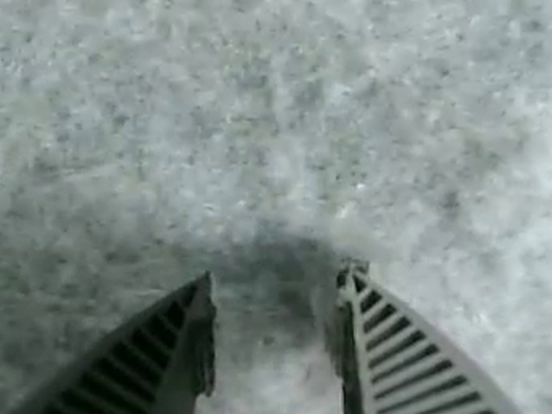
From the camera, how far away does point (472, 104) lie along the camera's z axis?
0.14 meters

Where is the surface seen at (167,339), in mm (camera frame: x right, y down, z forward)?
(-17, 21, 116)

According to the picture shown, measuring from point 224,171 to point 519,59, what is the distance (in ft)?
0.20

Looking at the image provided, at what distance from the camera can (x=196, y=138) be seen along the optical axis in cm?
13.5

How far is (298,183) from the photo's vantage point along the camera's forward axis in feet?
0.44

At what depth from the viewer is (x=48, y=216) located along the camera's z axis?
13.4cm

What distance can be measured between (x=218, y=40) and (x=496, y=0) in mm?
53

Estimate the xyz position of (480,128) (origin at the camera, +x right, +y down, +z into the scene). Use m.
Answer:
(0.038, -0.015, 0.136)

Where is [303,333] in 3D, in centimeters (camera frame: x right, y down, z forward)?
(0.5, 2.3, 13.4)

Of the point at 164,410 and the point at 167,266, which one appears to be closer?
the point at 164,410

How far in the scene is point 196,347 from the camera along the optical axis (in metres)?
0.12

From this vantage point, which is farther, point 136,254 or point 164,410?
point 136,254

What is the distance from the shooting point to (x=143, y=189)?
13.4cm

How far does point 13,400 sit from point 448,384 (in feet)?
0.26

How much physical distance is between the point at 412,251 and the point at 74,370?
64 millimetres

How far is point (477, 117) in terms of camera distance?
13.6 cm

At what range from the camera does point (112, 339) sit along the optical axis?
11.1 centimetres

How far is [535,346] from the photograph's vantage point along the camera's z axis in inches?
5.29

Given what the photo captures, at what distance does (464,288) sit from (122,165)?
68mm

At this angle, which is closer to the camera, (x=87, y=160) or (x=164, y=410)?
(x=164, y=410)

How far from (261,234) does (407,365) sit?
0.139 ft
